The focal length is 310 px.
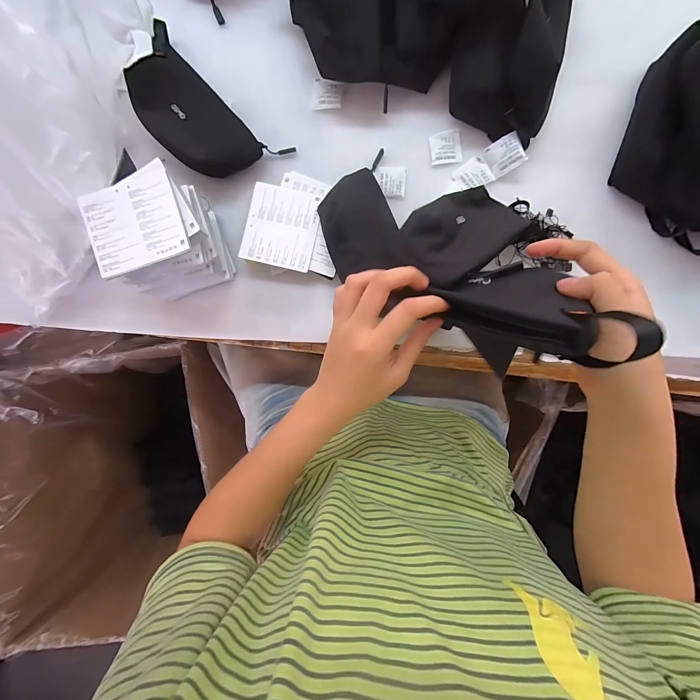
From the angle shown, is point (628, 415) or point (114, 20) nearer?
point (628, 415)

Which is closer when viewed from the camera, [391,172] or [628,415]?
[628,415]

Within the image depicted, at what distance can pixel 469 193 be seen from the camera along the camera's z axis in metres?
0.344

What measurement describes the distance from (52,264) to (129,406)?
605 mm

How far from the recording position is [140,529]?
0.885 meters

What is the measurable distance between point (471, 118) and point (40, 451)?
40.24 inches

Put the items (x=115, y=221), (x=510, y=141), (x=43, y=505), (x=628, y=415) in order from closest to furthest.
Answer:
1. (x=628, y=415)
2. (x=115, y=221)
3. (x=510, y=141)
4. (x=43, y=505)

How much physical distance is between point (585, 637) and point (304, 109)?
22.98 inches

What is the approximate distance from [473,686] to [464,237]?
1.070ft

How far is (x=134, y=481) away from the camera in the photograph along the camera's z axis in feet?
2.912

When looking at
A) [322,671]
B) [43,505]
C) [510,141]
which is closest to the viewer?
[322,671]

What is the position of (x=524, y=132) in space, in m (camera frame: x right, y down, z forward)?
(0.208, -0.259, 0.371)

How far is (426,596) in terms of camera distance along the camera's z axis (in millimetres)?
219

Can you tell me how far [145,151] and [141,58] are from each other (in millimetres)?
103

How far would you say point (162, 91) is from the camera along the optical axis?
39.2cm

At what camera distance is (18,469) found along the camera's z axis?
25.88 inches

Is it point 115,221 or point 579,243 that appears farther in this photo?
point 115,221

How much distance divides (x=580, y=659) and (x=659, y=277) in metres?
0.426

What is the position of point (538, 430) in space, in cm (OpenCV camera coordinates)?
(33.7, 14.4, 55.6)

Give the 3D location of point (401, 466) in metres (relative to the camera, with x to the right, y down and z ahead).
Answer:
(0.053, 0.121, 0.323)

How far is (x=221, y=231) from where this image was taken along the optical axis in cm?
41.4

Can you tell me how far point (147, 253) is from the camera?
324 mm

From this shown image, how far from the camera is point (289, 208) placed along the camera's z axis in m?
0.394
